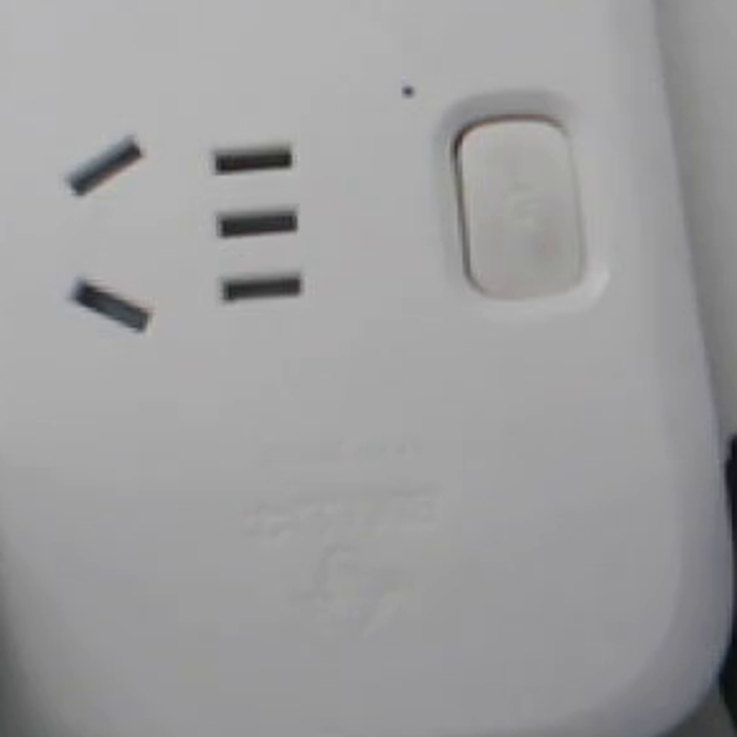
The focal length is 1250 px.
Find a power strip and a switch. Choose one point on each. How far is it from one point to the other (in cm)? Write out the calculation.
Power strip: pixel (336, 435), depth ≈ 11.1 cm
Switch: pixel (519, 176), depth ≈ 11.5 cm
Difference in the image plane ≈ 2.9 cm
Depth difference = 11.5 − 11.1 = 0.4 cm
Straight-line distance = √(difference in the image plane² + depth difference²) = √(2.9² + 0.4²) = 2.9 cm
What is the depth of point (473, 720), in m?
0.11
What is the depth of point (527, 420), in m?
0.11
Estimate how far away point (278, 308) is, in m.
0.11
